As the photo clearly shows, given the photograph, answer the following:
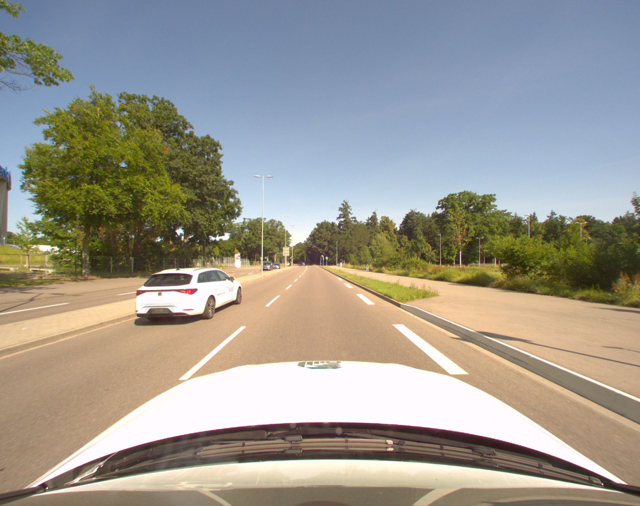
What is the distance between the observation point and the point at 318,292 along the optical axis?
13276mm

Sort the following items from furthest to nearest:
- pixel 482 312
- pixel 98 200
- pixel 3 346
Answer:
pixel 98 200, pixel 482 312, pixel 3 346

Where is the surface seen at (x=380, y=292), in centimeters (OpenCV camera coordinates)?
(263, 168, 1159)

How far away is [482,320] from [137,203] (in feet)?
89.9

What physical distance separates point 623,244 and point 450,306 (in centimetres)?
1054

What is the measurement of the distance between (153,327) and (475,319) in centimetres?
763

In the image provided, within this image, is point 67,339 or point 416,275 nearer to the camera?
point 67,339

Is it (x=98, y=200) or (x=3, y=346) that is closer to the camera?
(x=3, y=346)

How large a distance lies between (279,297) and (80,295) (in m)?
13.1

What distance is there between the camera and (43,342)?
5.27m

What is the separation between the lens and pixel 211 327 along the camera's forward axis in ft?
20.9

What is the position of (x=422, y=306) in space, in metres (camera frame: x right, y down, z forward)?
(2.97, 1.54, 7.73)

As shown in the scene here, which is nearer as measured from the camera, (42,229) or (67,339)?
(67,339)

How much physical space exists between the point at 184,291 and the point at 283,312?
9.85 feet

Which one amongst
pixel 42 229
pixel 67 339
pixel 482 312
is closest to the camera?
pixel 67 339

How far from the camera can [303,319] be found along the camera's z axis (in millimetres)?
7060

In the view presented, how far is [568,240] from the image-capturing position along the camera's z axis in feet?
108

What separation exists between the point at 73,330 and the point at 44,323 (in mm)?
1459

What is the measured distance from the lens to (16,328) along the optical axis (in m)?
6.22

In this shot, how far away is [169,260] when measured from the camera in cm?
4502

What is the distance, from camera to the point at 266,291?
574 inches

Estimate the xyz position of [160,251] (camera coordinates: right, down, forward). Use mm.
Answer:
(-23853, -254, 39406)

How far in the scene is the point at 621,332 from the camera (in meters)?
5.05
